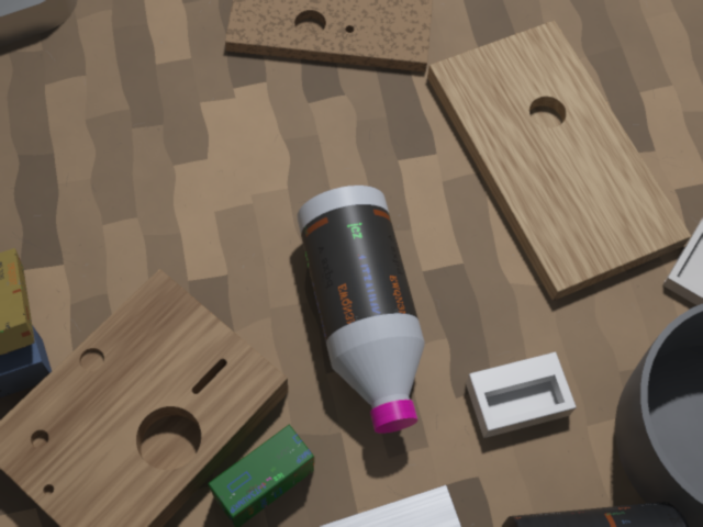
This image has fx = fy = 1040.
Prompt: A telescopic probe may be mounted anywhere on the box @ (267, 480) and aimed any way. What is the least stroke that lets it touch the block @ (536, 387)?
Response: ~121 mm.

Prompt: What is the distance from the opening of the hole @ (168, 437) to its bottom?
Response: ~22 mm.

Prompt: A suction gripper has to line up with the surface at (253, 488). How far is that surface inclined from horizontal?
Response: ~0°.

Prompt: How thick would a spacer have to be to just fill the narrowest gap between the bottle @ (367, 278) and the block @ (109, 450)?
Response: ~31 mm.

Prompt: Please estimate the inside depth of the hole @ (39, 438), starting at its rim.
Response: ~8 mm.

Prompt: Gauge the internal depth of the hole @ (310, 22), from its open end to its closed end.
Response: ~11 mm.

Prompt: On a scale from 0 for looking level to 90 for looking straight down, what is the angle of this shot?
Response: ~66°.

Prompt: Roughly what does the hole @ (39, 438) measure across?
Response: ~12 mm.

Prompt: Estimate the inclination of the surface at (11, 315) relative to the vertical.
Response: ~57°.

